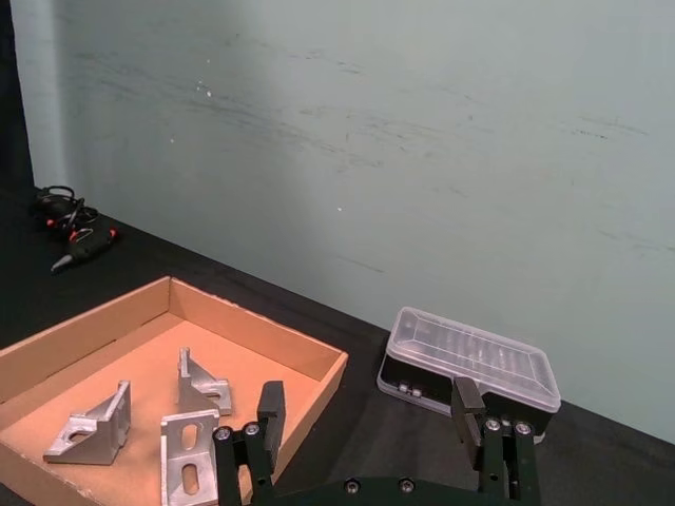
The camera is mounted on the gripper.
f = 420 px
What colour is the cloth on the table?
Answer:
The cloth on the table is black.
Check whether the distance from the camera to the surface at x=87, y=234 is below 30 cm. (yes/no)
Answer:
no
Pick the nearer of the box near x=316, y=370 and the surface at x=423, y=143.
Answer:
the box near x=316, y=370
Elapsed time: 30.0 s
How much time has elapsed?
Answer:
30.0 s
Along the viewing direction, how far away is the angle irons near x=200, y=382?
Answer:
33.3 cm
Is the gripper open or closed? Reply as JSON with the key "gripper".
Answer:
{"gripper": "open"}
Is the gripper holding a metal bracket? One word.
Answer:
No
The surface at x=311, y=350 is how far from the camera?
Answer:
37.7 cm
